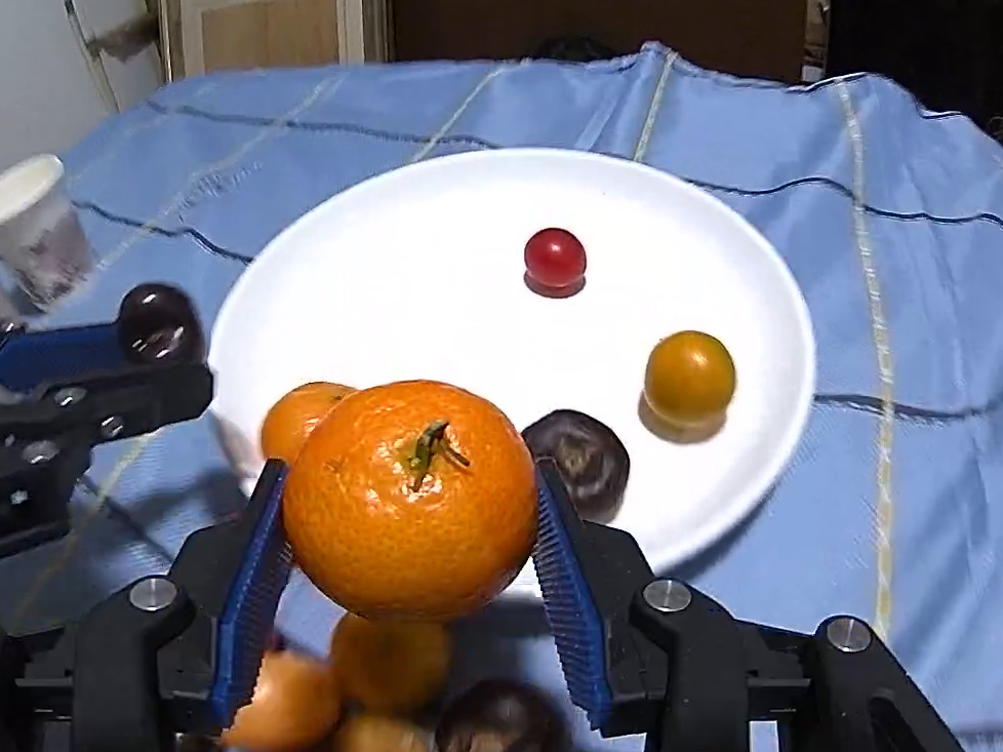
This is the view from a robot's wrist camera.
Give your best guess for how wide the orange @ (411, 488) is. Report lengths in m.
The orange @ (411, 488) is approximately 0.044 metres in width.
What is the depth value of the orange @ (411, 488), in m?
Seen from the camera, the orange @ (411, 488) lies at a depth of 0.099 metres.
